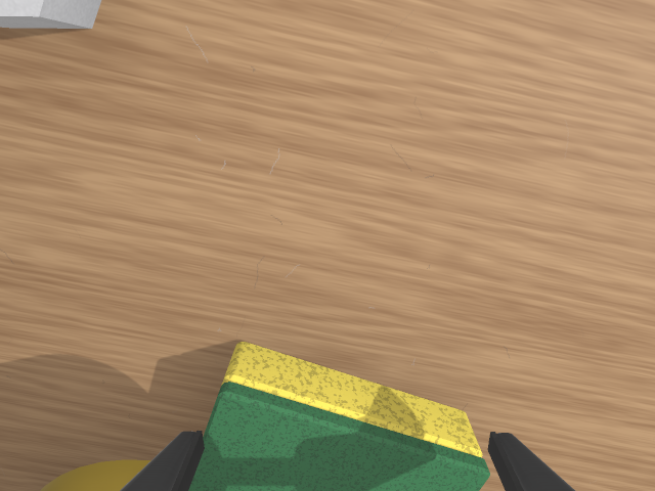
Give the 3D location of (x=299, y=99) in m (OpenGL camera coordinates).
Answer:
(-0.008, 0.039, -0.109)

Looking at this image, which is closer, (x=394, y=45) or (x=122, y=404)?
(x=394, y=45)

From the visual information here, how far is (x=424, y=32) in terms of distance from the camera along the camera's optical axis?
10.3 cm

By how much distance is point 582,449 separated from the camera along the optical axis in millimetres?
155

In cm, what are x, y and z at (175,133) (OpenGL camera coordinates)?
(-4.2, 3.1, -11.3)

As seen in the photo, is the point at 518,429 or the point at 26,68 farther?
the point at 518,429

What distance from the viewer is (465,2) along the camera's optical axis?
10.0cm

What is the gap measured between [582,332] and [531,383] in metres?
0.025

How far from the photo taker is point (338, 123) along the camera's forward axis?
4.38 inches

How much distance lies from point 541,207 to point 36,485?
0.216 meters

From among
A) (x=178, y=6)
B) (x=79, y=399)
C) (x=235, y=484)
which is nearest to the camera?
(x=178, y=6)

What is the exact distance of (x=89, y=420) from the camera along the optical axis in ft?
0.498

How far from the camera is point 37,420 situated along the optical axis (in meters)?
0.152

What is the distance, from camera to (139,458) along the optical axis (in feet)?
0.520

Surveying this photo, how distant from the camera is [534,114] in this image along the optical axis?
11.0cm

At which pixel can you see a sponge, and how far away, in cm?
(330,433), 11.8 cm

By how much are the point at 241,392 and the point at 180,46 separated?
9.4 centimetres

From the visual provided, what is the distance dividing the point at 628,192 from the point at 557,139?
0.092ft
